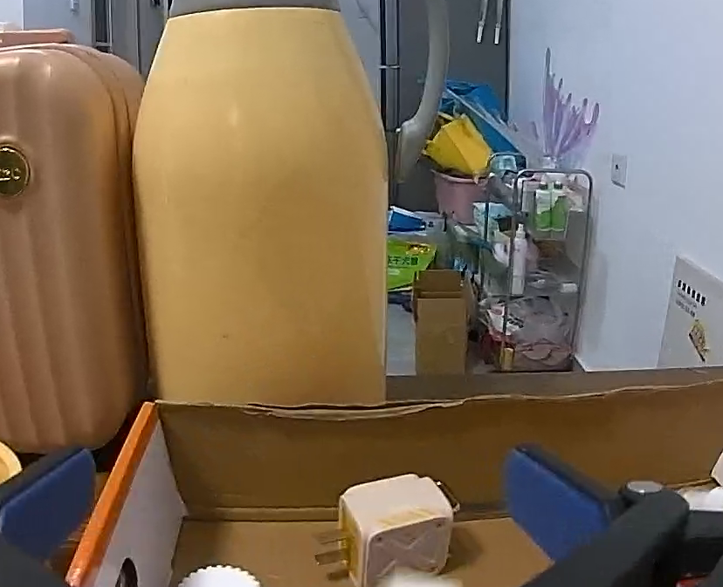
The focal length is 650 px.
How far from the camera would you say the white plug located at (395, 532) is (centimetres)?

25.7

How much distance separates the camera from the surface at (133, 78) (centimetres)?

35.1

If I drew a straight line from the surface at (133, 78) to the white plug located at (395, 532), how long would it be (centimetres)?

28.4

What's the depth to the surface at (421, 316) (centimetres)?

203.4

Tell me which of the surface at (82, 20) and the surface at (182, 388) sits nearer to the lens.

surface at (182, 388)

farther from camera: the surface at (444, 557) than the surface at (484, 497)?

No.

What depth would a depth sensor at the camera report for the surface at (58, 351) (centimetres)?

31.1

